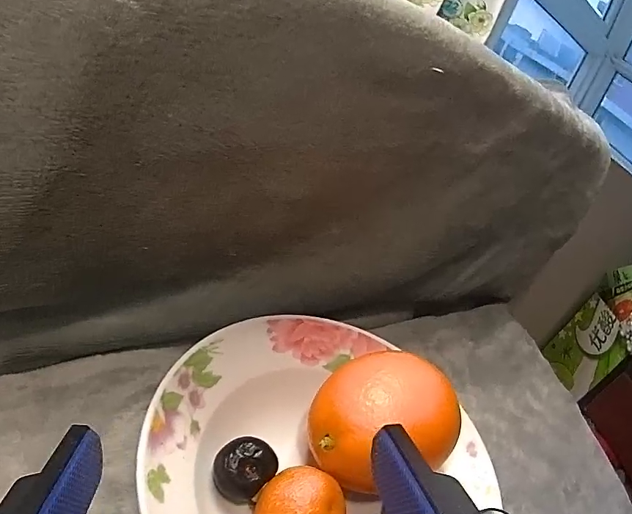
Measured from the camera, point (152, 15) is 0.114 m away.
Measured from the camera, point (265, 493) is 0.156 m away.
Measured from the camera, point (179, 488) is 0.147 m away.
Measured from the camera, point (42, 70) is 0.104 m away.
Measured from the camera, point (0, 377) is 0.165 m away.
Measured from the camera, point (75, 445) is 0.090 m away.
